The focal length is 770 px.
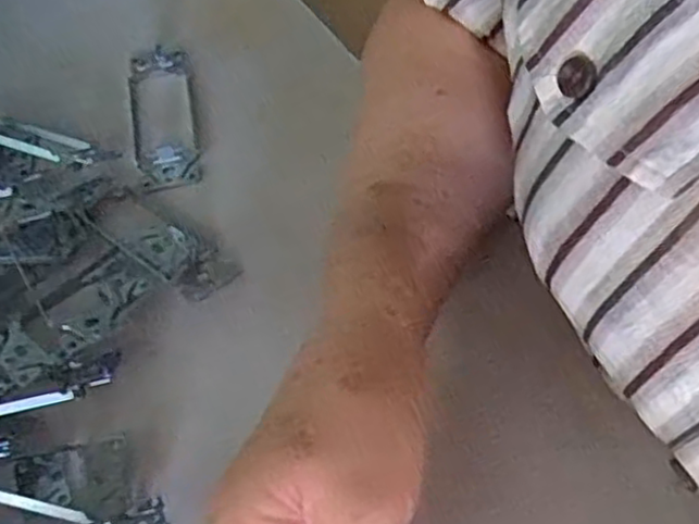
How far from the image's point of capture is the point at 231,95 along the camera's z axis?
18.26 inches

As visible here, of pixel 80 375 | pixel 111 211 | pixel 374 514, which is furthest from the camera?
pixel 111 211

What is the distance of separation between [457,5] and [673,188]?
15.6cm

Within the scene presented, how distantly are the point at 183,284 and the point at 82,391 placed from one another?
0.237ft

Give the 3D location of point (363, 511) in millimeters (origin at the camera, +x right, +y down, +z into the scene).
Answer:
(4, 76, 235)

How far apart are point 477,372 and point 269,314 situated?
10.5 centimetres

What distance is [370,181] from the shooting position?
1.085ft

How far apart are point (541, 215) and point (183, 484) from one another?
0.623 ft

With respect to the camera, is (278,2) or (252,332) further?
(278,2)

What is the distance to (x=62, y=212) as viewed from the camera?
400 millimetres

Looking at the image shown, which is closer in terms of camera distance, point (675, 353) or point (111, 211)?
point (675, 353)

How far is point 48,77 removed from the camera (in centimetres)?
49.9

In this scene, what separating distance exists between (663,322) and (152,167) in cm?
28.8

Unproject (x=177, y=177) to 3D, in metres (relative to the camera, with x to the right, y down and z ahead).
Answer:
(-0.096, -0.047, 0.431)

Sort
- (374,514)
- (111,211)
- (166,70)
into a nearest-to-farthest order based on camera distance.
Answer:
1. (374,514)
2. (111,211)
3. (166,70)

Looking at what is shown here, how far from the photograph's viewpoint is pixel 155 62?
1.528 ft

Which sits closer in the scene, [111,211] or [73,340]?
[73,340]

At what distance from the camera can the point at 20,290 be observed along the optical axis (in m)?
0.376

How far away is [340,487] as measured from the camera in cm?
23.8

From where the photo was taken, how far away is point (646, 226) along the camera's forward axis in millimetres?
244

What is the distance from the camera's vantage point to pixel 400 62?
14.53 inches

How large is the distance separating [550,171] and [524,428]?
13.5cm

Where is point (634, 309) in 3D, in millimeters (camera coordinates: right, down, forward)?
(91, 15, 252)
